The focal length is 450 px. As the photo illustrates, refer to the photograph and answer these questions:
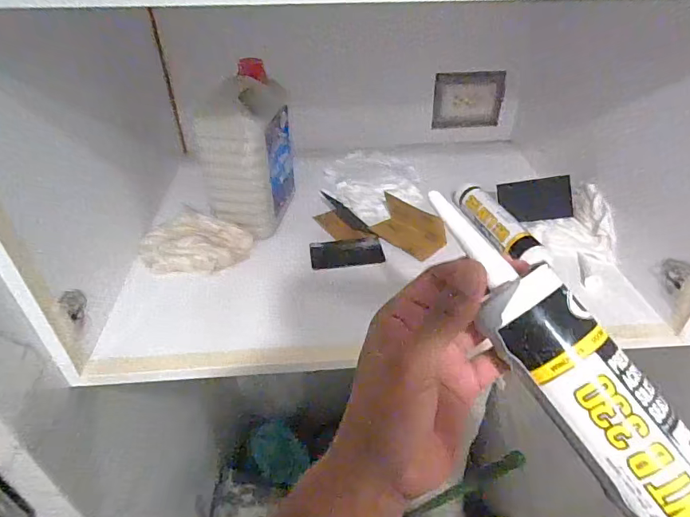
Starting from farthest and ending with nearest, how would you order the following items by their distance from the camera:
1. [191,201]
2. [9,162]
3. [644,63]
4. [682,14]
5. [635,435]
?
[191,201] > [644,63] > [682,14] > [9,162] > [635,435]

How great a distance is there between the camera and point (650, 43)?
596 mm

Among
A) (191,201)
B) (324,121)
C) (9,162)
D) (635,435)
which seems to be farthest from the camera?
(324,121)

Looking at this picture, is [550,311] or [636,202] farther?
[636,202]

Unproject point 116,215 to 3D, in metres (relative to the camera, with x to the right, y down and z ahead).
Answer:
(-0.341, -0.065, 0.679)

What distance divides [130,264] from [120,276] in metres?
0.033

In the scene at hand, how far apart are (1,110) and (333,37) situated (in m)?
0.647

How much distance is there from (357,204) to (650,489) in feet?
2.202

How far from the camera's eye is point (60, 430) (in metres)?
0.562

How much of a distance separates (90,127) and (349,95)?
0.542 metres

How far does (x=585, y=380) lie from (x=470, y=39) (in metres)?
0.891

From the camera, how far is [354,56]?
95.1 cm

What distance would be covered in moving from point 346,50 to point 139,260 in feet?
1.933

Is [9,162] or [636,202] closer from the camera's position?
[9,162]

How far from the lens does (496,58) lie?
95.1 centimetres

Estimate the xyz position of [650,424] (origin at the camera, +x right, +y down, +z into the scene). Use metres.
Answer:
(0.146, 0.079, 0.217)

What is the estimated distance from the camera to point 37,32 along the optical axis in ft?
1.732

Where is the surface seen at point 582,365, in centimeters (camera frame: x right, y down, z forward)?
(11.9, 5.3, 22.6)

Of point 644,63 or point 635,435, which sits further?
point 644,63

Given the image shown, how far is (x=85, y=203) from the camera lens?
23.58 inches

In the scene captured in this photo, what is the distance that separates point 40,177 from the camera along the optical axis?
0.502 metres

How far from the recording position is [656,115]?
1.986 ft

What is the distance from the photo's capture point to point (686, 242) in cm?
57.5
